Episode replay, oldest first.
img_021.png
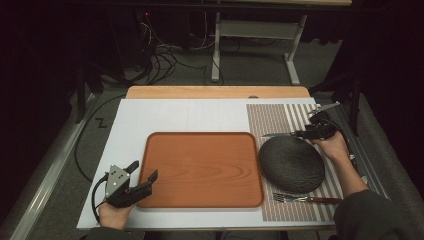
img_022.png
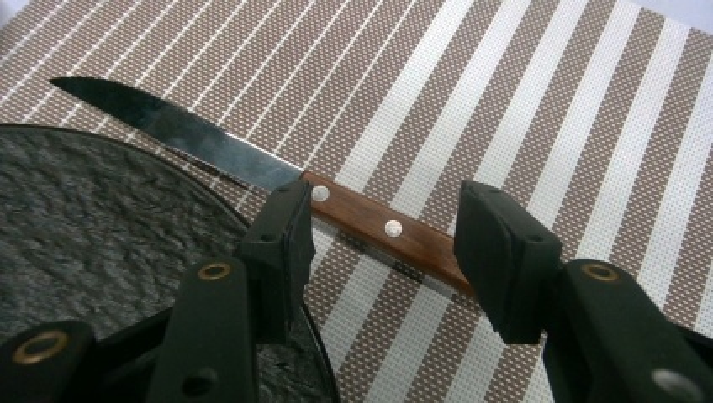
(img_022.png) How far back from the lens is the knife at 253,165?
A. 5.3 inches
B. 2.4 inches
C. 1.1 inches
A
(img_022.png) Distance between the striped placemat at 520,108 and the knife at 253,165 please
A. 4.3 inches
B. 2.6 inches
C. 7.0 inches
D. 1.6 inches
A
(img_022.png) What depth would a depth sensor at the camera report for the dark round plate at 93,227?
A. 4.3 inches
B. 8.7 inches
A
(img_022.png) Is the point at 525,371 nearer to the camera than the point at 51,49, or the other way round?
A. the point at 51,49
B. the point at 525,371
B
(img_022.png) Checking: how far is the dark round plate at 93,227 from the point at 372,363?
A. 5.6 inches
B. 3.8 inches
B
